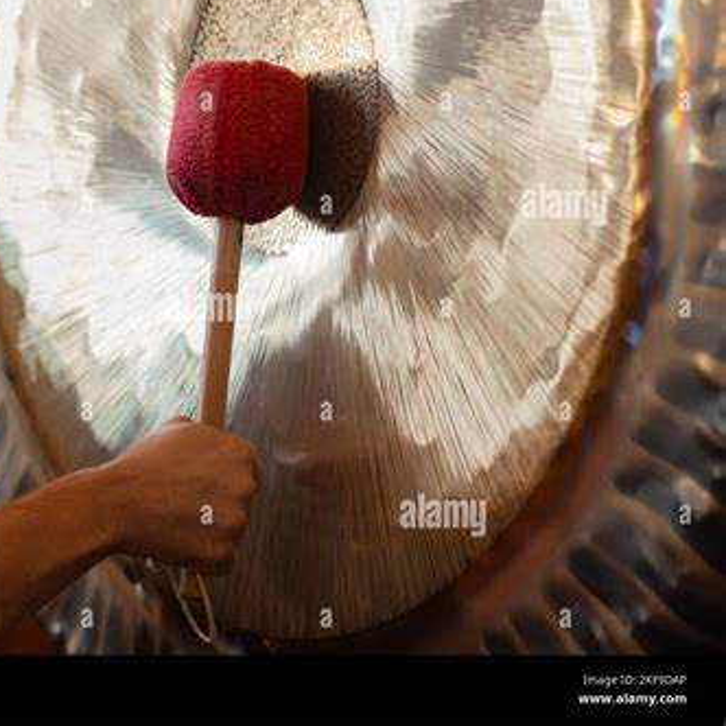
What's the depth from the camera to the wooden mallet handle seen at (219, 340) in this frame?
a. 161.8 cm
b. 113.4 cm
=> a. 161.8 cm
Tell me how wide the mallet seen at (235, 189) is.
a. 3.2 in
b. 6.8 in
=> a. 3.2 in
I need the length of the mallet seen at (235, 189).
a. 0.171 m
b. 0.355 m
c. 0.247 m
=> b. 0.355 m
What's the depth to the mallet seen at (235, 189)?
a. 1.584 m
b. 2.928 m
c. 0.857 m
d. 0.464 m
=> a. 1.584 m
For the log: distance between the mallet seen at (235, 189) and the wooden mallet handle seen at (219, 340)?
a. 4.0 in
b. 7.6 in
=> a. 4.0 in
